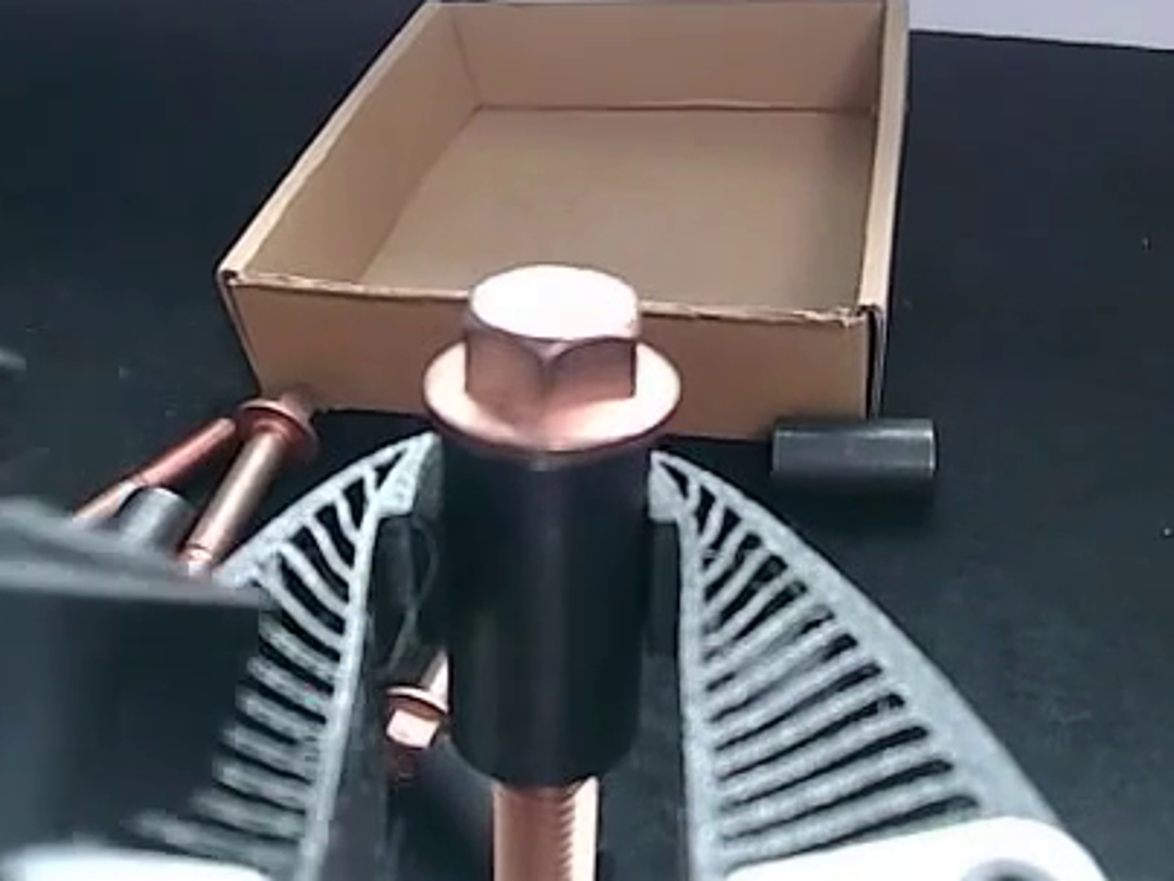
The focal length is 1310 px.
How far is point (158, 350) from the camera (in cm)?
35.8
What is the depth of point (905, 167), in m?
0.39
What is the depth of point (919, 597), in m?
0.26
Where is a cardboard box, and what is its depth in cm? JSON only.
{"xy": [704, 152], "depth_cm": 40.8}
